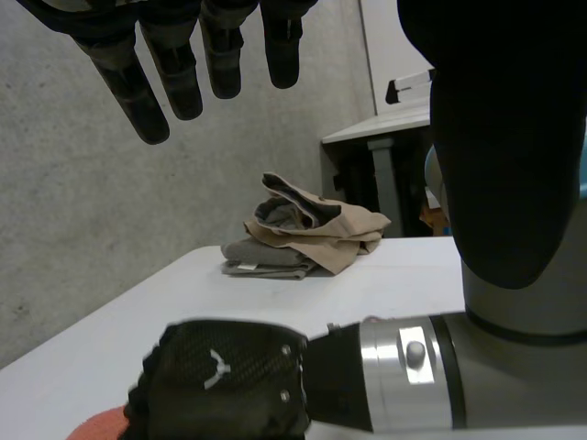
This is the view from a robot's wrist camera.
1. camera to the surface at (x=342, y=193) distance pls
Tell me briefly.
The surface at (x=342, y=193) appears at a camera distance of 193.5 cm.
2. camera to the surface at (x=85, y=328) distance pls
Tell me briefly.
The surface at (x=85, y=328) appears at a camera distance of 66.6 cm.
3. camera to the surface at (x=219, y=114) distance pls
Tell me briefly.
The surface at (x=219, y=114) appears at a camera distance of 111.0 cm.
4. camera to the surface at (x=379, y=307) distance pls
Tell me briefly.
The surface at (x=379, y=307) appears at a camera distance of 51.1 cm.
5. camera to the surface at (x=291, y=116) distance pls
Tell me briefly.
The surface at (x=291, y=116) appears at a camera distance of 151.0 cm.
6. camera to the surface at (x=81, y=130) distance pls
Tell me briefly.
The surface at (x=81, y=130) appears at a camera distance of 73.1 cm.
